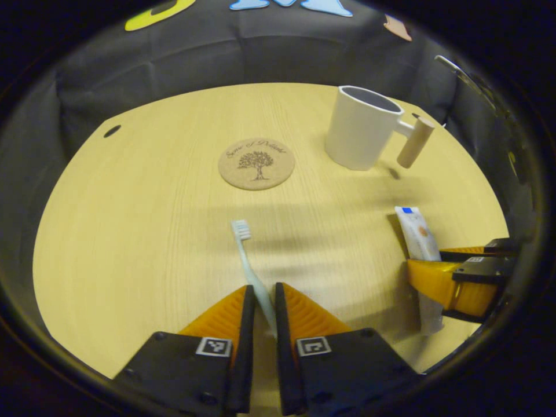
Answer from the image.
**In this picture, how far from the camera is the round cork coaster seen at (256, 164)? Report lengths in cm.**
23.2 centimeters

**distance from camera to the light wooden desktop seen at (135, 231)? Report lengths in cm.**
17.8 centimeters

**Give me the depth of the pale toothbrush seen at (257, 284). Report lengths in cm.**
15.4 centimeters

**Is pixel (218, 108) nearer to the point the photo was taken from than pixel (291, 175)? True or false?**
False

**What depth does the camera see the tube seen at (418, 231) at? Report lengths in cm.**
16.7 centimeters

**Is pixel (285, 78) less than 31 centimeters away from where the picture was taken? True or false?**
False

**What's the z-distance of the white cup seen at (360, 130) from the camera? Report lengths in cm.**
18.8 centimeters

